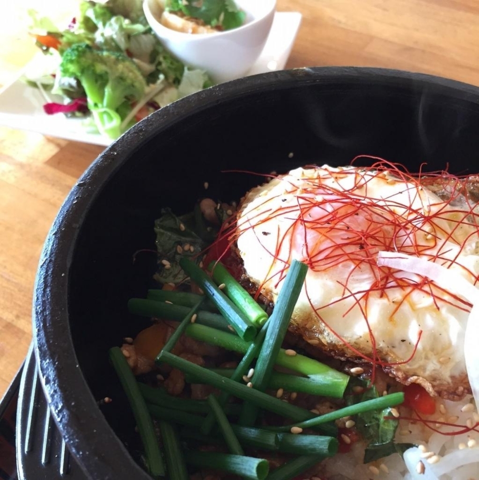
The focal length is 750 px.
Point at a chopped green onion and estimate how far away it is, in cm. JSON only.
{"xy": [243, 391], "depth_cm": 22.6}
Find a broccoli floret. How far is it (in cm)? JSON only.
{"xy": [105, 83], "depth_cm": 35.1}
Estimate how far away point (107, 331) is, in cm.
24.5
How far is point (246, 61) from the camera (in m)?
0.36
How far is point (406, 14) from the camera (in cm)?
41.2
